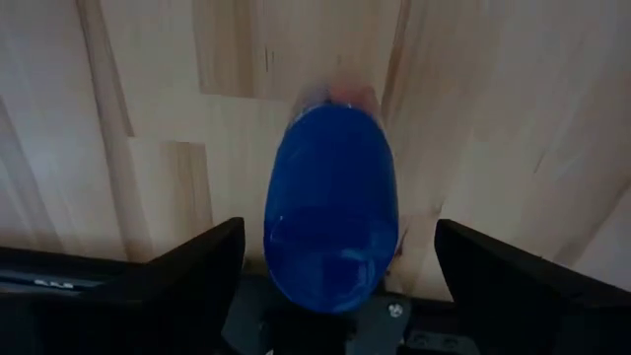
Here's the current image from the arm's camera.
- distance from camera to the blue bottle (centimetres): 8.3
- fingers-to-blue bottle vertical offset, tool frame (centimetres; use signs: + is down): -1.9
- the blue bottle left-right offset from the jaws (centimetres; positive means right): -0.6
